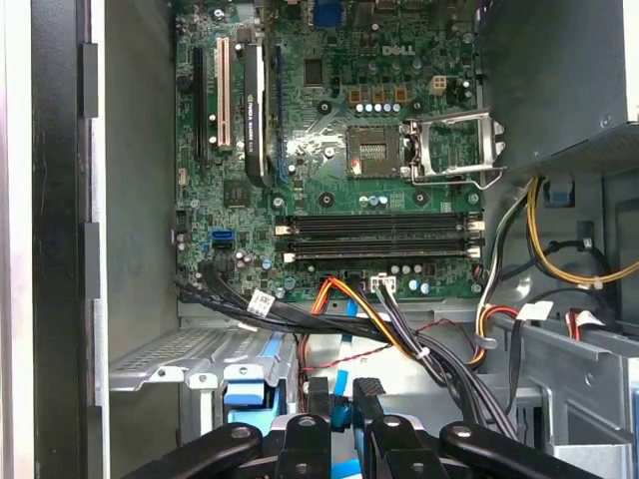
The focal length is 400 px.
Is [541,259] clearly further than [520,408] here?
No

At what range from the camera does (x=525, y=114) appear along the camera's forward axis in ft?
0.864

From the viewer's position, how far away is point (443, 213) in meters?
0.311

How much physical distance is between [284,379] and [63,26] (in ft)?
0.584

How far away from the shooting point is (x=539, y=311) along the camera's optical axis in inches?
9.45

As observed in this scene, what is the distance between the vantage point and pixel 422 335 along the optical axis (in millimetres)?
273

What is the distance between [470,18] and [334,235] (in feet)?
0.690

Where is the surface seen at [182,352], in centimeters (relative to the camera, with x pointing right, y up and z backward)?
(-7.5, -6.1, -22.0)

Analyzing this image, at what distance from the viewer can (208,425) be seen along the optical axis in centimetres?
17.6

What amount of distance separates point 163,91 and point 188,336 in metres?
0.182

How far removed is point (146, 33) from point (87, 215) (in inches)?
6.81

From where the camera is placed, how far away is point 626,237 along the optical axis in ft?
1.018

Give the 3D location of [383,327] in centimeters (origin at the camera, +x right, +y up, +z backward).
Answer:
(4.4, -5.6, -26.3)

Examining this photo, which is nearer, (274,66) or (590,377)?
(590,377)

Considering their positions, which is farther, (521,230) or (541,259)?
(521,230)

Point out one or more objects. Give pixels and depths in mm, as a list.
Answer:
- blue bracket [247, 384]: 175 mm
- motherboard [340, 130]: 319 mm

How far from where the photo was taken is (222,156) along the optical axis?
1.041 feet

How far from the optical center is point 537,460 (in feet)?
0.312
